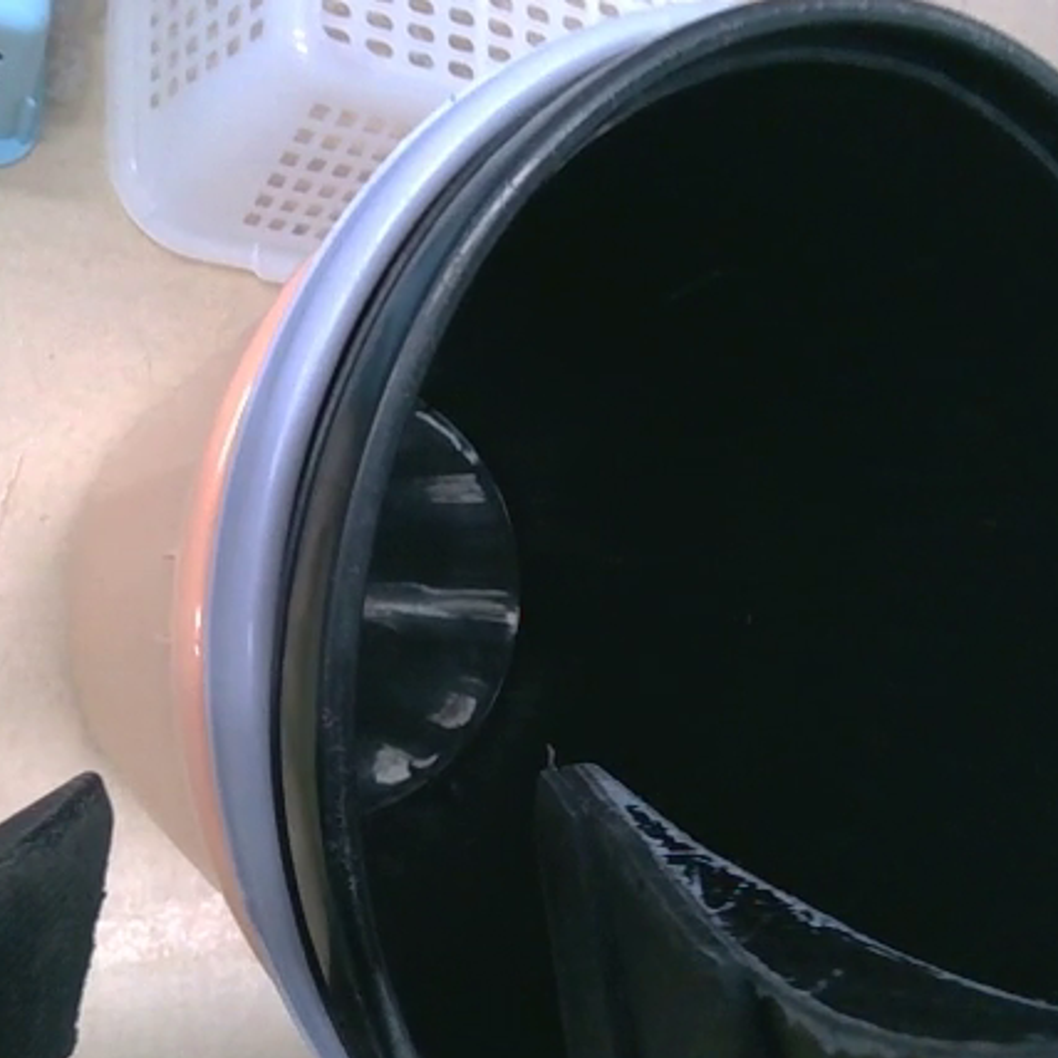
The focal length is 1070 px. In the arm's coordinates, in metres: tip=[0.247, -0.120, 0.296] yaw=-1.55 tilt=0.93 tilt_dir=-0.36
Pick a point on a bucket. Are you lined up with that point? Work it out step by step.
Bucket: pixel (707, 476)
Where the gripper would land if lowered straight down: (341, 784)
Error right in the image ≈ 0.170 m
Error up in the image ≈ 0.066 m
Image right, in the arm's axes = (cos(yaw), sin(yaw)) = (cos(-1.55), sin(-1.55)) = (0.021, -1.000)
Image up, in the arm's axes = (-sin(yaw), cos(yaw)) = (1.000, 0.021)
Move = error right · image right + error up · image up = 0.170 · (0.021, -1.000) + 0.066 · (1.000, 0.021) = (0.070, -0.169) m
New position = tip + move = (0.247, -0.120) + (0.070, -0.169) = (0.317, -0.289) m
Distance to move = √(0.070² + (-0.169)²) = 0.183 m
Lined up (within 0.02 m)? 0.183 ≥ 0.02, so no
